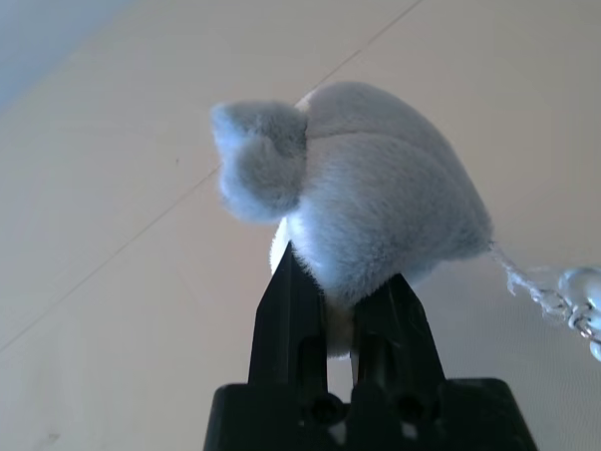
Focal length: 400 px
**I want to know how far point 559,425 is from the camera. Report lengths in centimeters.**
14.3 cm

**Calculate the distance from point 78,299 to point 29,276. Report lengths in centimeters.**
8.5 cm

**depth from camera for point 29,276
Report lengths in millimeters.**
344 mm

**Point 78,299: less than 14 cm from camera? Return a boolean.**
False

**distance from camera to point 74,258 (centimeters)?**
33.0 cm

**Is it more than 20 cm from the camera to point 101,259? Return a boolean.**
True

